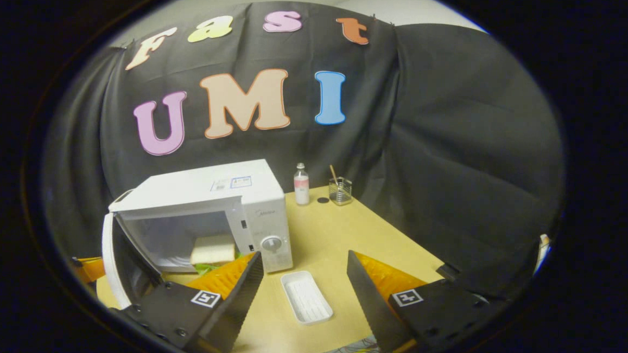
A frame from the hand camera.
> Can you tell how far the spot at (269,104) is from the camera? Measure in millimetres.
about 645 millimetres
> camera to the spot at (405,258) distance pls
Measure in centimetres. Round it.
about 40 centimetres
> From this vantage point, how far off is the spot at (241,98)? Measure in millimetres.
about 587 millimetres
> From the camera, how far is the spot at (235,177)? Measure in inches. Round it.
about 15 inches
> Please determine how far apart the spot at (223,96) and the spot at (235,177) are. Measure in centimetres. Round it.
about 44 centimetres
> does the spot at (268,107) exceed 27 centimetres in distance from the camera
yes
